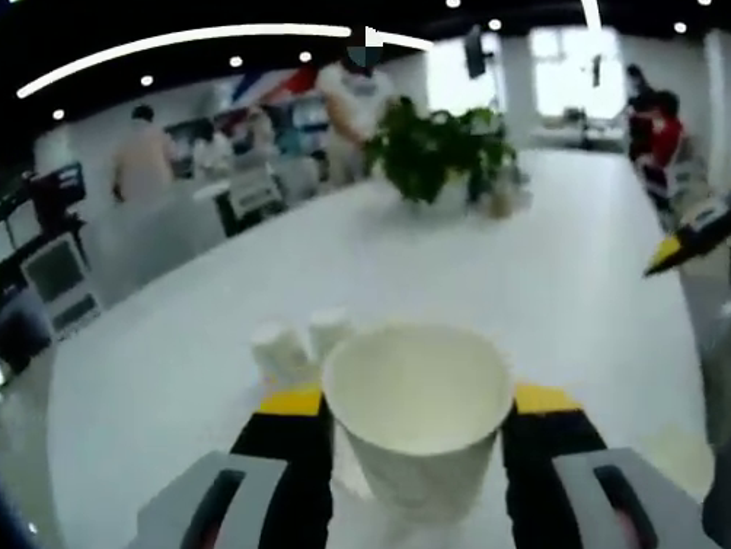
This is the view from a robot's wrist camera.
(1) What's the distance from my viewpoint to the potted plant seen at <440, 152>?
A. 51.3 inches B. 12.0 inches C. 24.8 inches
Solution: C
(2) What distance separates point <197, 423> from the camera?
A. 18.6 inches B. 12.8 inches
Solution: B
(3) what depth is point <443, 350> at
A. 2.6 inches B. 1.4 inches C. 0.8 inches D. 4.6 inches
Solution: D
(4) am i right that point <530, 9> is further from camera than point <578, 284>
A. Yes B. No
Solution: A
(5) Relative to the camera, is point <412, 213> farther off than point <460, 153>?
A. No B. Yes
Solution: B
